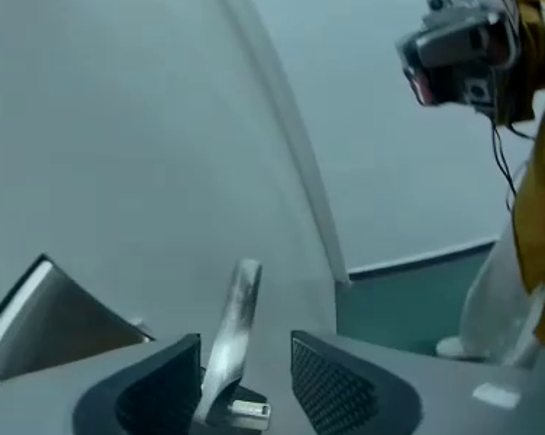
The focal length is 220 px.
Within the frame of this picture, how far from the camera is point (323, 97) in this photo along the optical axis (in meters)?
0.71

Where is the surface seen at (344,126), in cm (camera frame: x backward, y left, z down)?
(-77.2, -26.6, -32.9)

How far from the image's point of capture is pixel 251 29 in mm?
574

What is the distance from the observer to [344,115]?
749mm

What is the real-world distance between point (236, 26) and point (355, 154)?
23.77 inches

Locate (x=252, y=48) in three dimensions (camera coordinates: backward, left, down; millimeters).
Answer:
(-613, 46, -546)

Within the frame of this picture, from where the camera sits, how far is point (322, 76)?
66.9 centimetres

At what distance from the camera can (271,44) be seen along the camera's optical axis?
0.60 m

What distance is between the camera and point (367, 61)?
630mm

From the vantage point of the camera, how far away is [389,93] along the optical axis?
2.257 feet

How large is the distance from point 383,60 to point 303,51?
0.27 m

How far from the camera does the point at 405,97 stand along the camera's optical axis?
68.6 centimetres

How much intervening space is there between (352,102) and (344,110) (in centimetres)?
4.3

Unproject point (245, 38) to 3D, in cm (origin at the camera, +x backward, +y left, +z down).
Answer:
(-59.2, 6.6, -57.3)

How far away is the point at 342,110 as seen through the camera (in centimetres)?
74.1
